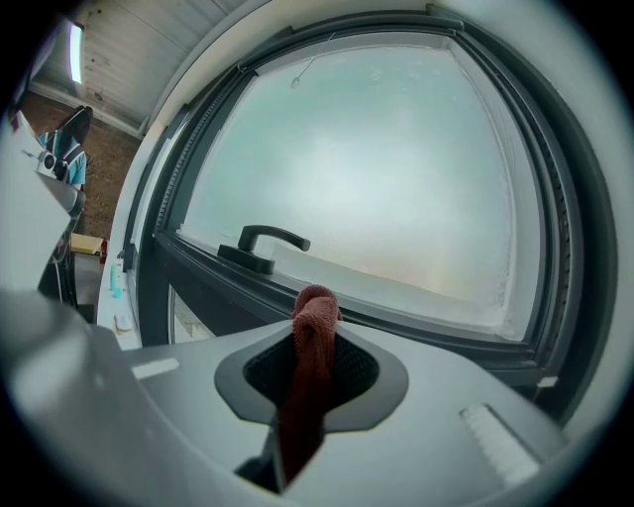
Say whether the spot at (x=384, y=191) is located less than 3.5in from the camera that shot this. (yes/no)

No

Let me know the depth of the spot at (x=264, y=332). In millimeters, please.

Around 78mm

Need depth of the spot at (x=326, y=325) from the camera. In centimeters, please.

Around 8.0cm

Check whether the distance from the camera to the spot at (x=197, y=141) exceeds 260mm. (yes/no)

Yes

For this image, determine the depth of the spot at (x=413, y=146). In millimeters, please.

Around 176mm

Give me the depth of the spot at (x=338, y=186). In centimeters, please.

Around 21.1cm

